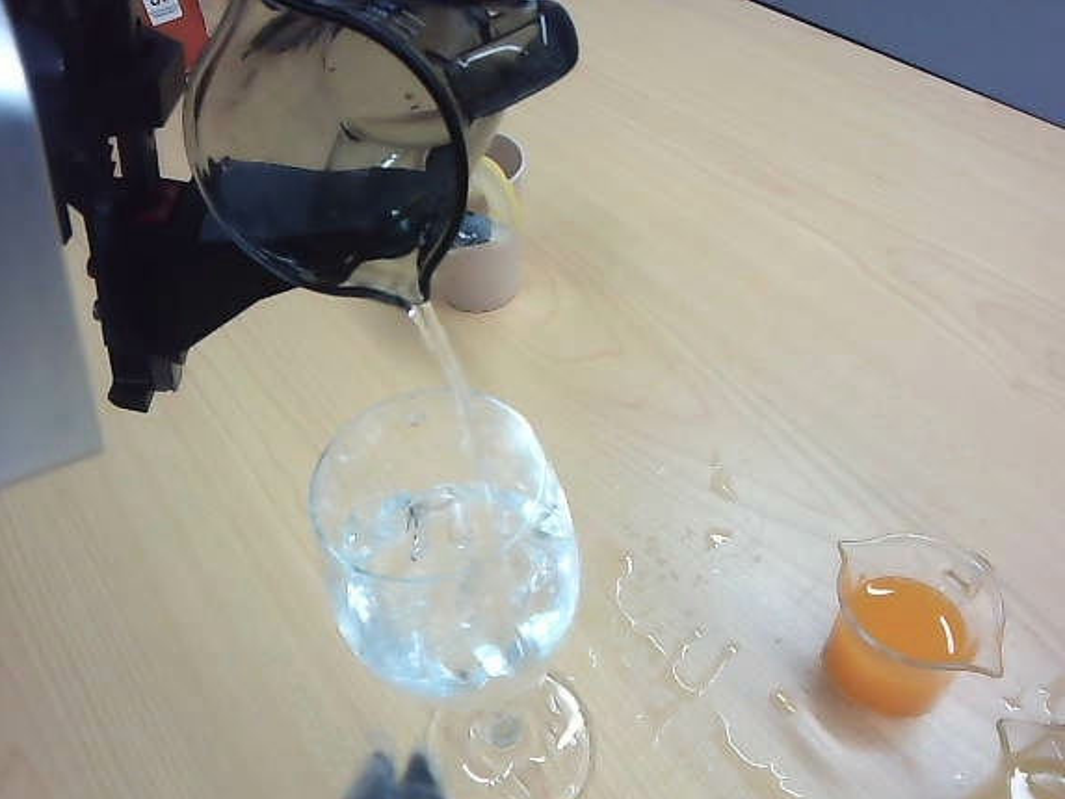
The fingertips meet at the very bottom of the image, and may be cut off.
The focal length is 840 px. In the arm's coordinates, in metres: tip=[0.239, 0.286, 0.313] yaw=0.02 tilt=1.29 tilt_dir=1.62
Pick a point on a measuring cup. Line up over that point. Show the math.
Measuring cup: at (902, 684)
Going straight down, the gripper lands: below the picture
Offset right in the picture ≈ 0.152 m
Offset up in the picture ≈ 0.125 m
Picture right, in the arm's axes = (cos(yaw), sin(yaw)) = (cos(0.02), sin(0.02)) = (1.000, 0.020)
Picture up, in the arm's axes = (-sin(yaw), cos(yaw)) = (-0.020, 1.000)
Move = offset right * picture right + offset up * picture up = 0.152 * (1.000, 0.020) + 0.125 * (-0.020, 1.000) = (0.149, 0.128) m
New position = tip + move = (0.239, 0.286) + (0.149, 0.128) = (0.388, 0.414) m
Length of the move = sqrt(0.149^2 + 0.128^2) = 0.196 m
Lined up already (within 0.02 m)? 0.196 >= 0.02, so no
